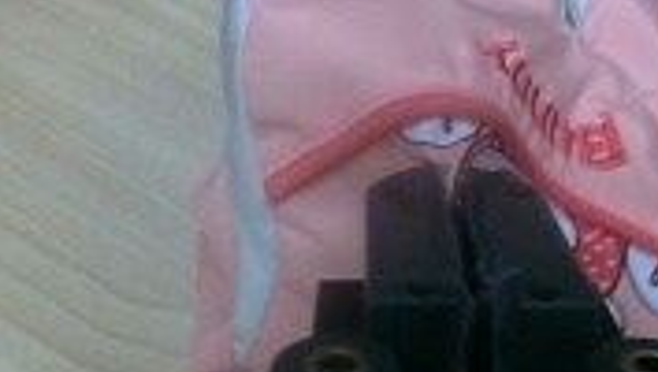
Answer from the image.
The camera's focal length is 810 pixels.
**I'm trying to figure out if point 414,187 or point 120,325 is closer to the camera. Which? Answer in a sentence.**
The nearer one is point 414,187.

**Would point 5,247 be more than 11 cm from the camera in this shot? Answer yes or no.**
yes

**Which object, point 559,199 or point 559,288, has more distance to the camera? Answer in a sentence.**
I'd go with point 559,199.

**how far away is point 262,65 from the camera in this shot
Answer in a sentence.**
It's about 11.7 cm away.

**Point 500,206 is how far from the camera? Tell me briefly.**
Approximately 9.6 cm.

